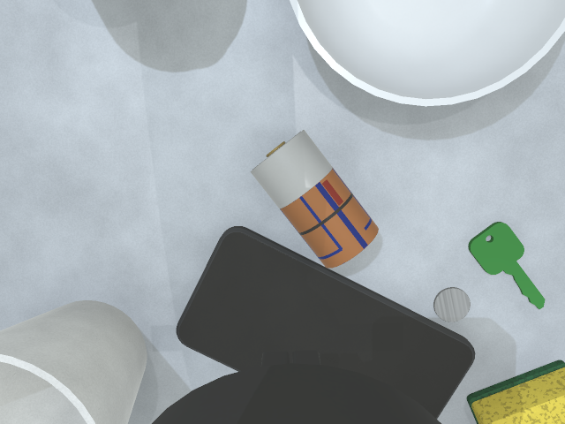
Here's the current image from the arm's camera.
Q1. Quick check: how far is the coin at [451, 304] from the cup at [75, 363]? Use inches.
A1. approx. 7.3 inches

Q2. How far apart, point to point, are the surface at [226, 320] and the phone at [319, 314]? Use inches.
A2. approx. 2.0 inches

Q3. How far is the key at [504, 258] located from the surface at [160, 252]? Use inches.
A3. approx. 7.3 inches

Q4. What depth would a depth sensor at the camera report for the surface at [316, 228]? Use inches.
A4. approx. 7.7 inches

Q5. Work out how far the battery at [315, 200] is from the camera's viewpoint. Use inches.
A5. approx. 7.6 inches

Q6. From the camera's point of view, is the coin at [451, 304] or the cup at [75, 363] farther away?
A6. the coin

